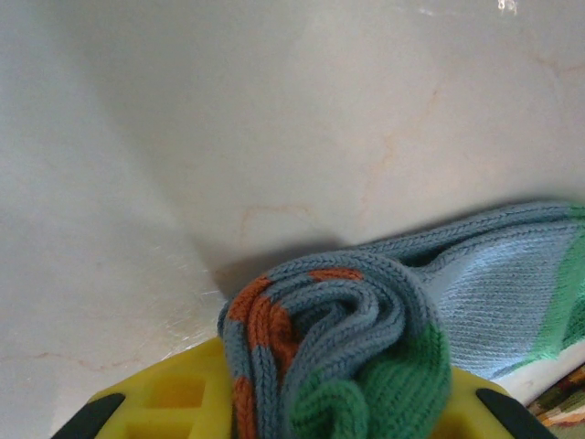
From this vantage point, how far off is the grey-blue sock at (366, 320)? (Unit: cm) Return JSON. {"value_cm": 6.8}
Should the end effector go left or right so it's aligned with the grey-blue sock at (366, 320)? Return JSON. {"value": "right"}
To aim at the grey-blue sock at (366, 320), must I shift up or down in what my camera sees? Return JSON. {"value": "up"}
